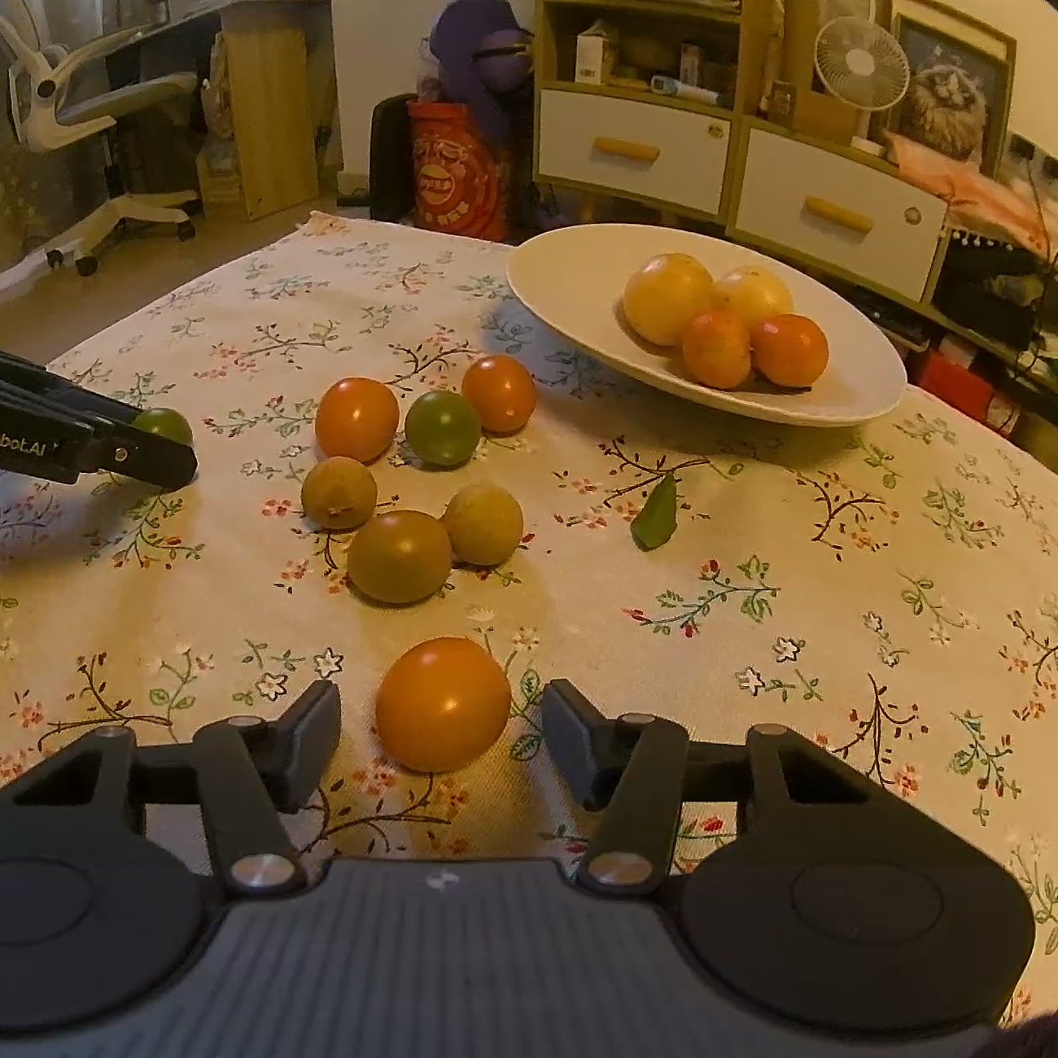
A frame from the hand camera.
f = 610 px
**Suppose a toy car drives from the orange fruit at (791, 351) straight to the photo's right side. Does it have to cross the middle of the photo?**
no

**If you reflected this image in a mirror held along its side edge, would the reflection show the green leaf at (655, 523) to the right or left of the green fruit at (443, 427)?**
left

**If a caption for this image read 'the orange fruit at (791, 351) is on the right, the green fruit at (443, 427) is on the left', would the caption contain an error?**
no

